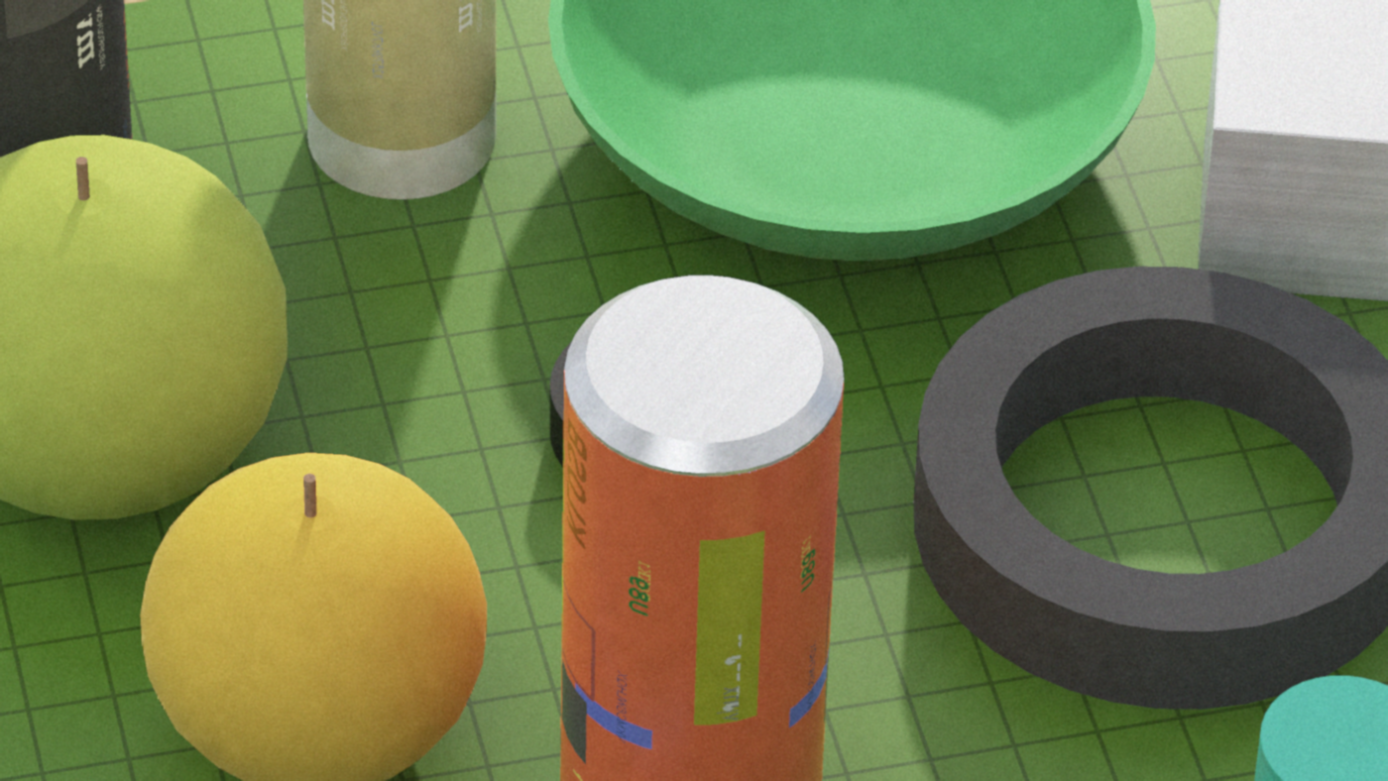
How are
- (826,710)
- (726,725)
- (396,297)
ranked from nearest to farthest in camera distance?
(726,725) < (826,710) < (396,297)

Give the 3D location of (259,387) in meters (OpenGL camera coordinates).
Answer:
(-0.091, 0.001, -1.298)

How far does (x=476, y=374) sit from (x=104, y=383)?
4.44 inches

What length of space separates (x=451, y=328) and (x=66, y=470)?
0.118 meters

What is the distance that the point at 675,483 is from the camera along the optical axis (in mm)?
1161

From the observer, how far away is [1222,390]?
4.440 feet

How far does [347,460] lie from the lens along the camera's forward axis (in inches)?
49.49

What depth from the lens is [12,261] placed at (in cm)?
127.8

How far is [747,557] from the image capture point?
3.859 feet

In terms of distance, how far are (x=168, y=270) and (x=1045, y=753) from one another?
0.207m

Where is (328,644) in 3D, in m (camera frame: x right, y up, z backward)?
(-0.072, -0.050, -1.227)

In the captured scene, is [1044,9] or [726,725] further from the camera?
[1044,9]

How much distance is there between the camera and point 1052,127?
4.615 ft

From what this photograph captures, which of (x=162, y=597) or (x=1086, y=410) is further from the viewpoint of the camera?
(x=1086, y=410)

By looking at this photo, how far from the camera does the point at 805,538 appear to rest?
3.883ft

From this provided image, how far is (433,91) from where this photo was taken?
137.7cm

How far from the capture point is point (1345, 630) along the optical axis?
4.249ft

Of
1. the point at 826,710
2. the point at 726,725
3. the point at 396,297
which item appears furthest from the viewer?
the point at 396,297

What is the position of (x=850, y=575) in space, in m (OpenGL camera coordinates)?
(0.033, -0.039, -1.319)

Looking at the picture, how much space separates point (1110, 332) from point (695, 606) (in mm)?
190

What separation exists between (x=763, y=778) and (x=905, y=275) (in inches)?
7.58

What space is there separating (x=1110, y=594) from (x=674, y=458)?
157 millimetres

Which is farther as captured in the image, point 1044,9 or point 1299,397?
point 1044,9
